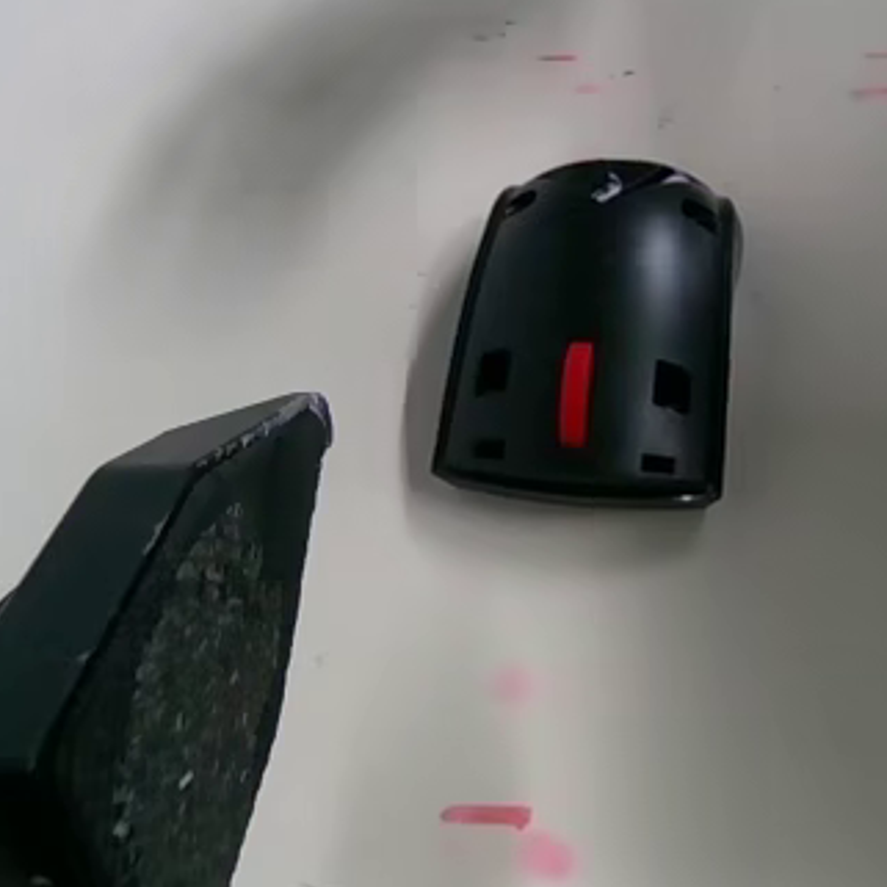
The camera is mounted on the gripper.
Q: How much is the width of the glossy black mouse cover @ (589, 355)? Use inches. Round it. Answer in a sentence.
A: To grasp the glossy black mouse cover @ (589, 355), the gripper must open about 2 in.
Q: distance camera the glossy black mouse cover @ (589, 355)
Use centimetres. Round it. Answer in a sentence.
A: In this image, the depth of the glossy black mouse cover @ (589, 355) is roughly 21 cm.
